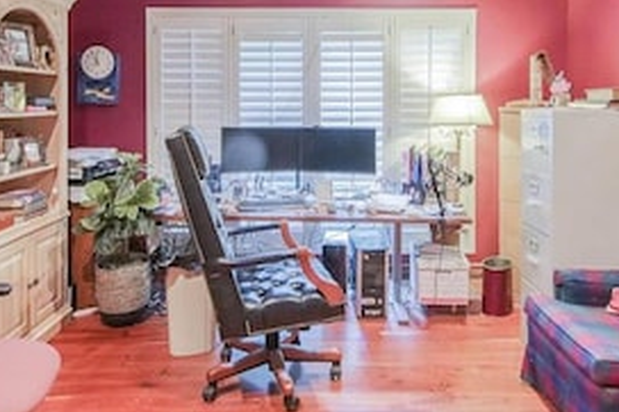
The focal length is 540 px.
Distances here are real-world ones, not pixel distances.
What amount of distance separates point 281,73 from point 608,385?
2709 mm

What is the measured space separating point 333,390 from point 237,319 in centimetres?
59

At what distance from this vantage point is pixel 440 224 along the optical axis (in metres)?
3.23

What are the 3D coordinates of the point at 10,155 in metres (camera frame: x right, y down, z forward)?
(-1.57, -0.29, 2.84)

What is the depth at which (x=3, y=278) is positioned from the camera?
273 centimetres

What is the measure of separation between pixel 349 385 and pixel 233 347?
0.60 metres

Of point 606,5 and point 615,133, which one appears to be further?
point 606,5

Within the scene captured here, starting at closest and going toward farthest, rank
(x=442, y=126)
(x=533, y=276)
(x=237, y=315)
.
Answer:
(x=237, y=315)
(x=533, y=276)
(x=442, y=126)

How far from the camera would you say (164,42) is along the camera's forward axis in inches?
150

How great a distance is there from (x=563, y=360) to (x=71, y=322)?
2703 millimetres

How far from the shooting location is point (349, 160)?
3526 mm

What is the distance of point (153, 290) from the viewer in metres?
3.79

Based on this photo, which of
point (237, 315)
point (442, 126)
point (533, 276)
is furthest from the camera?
point (442, 126)

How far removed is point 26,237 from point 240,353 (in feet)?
4.20

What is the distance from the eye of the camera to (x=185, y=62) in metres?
3.83

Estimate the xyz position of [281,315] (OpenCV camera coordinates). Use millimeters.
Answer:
(-121, 449, 2476)

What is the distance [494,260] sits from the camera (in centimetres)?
354

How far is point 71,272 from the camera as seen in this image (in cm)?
348

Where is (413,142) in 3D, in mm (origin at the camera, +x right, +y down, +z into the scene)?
(766, -502, 3894)

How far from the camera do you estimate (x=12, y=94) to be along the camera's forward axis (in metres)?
2.80

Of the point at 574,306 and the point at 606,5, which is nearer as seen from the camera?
the point at 574,306

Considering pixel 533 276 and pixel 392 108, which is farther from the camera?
pixel 392 108

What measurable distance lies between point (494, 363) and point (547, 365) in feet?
1.47
